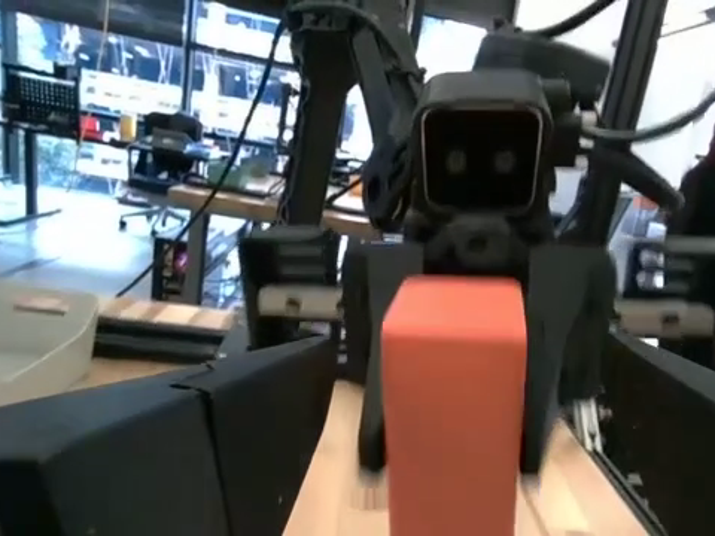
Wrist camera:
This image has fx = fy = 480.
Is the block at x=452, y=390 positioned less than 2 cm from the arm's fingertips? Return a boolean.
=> True
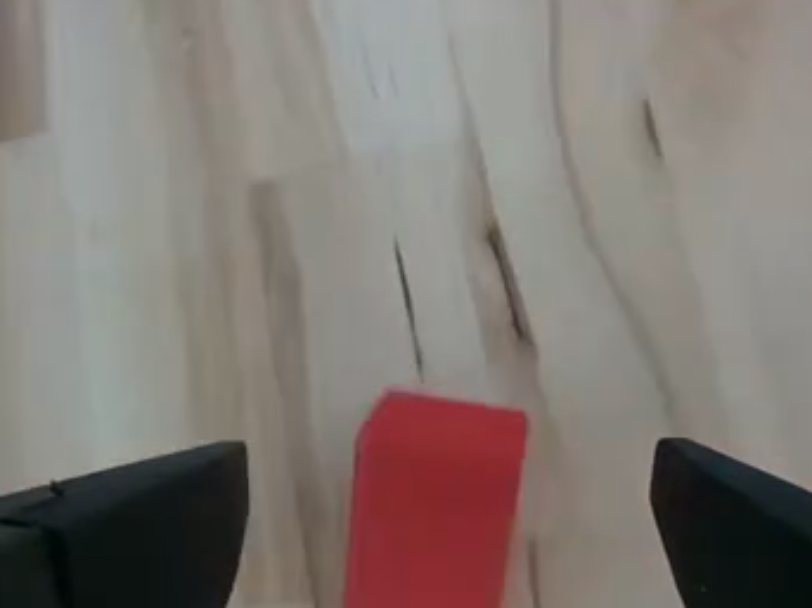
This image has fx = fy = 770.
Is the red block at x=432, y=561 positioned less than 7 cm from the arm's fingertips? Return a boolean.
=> True
